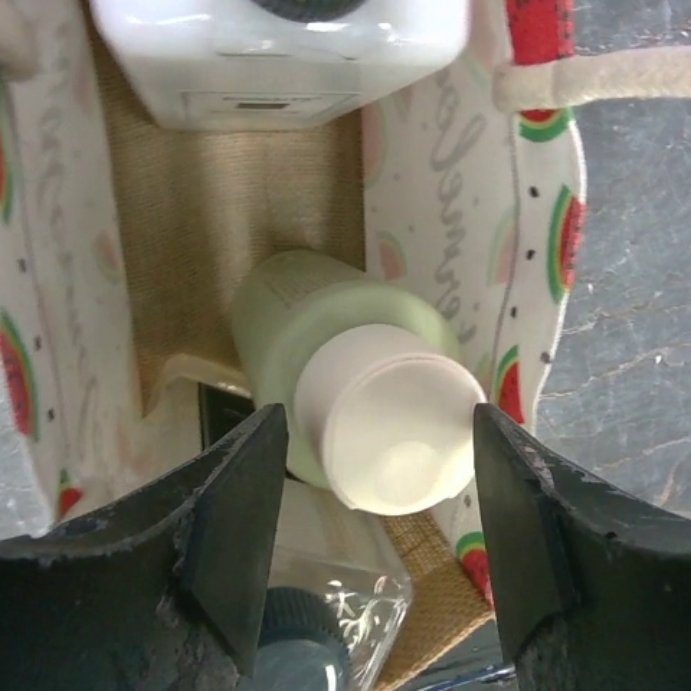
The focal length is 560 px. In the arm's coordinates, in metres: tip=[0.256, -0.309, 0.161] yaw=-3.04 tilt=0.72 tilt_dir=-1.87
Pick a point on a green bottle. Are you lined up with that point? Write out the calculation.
Green bottle: pixel (327, 310)
Spot straight below the gripper: (377, 417)
Error right in the picture ≈ -0.007 m
Error up in the picture ≈ 0.025 m
Picture right, in the arm's axes = (cos(yaw), sin(yaw)) = (cos(-3.04), sin(-3.04)) = (-0.995, -0.101)
Picture up, in the arm's axes = (-sin(yaw), cos(yaw)) = (0.101, -0.995)
Move = error right · picture right + error up · picture up = -0.007 · (-0.995, -0.101) + 0.025 · (0.101, -0.995) = (0.009, -0.024) m
New position = tip + move = (0.256, -0.309) + (0.009, -0.024) = (0.265, -0.333) m
Length of the move = √(0.009² + (-0.024)²) = 0.026 m
Lined up (within 0.02 m)? 0.026 ≥ 0.02, so no
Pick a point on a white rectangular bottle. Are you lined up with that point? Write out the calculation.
White rectangular bottle: pixel (291, 58)
Spot straight below the gripper: (377, 417)
Error right in the picture ≈ -0.022 m
Error up in the picture ≈ 0.083 m
Picture right, in the arm's axes = (cos(yaw), sin(yaw)) = (cos(-3.04), sin(-3.04)) = (-0.995, -0.101)
Picture up, in the arm's axes = (-sin(yaw), cos(yaw)) = (0.101, -0.995)
Move = error right · picture right + error up · picture up = -0.022 · (-0.995, -0.101) + 0.083 · (0.101, -0.995) = (0.030, -0.080) m
New position = tip + move = (0.256, -0.309) + (0.030, -0.080) = (0.286, -0.389) m
Length of the move = √(0.030² + (-0.080)²) = 0.085 m
Lined up (within 0.02 m)? 0.085 ≥ 0.02, so no
